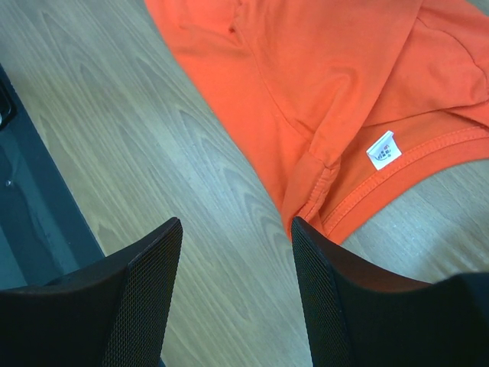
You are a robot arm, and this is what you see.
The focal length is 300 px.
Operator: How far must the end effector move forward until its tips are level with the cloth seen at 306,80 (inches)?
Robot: Around 7.4 in to go.
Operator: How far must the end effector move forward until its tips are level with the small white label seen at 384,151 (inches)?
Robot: Around 4.7 in to go.
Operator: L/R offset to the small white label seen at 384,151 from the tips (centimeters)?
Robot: Looks like 13.2 cm to the right.
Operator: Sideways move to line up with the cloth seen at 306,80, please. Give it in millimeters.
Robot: About 65 mm to the right, I think.
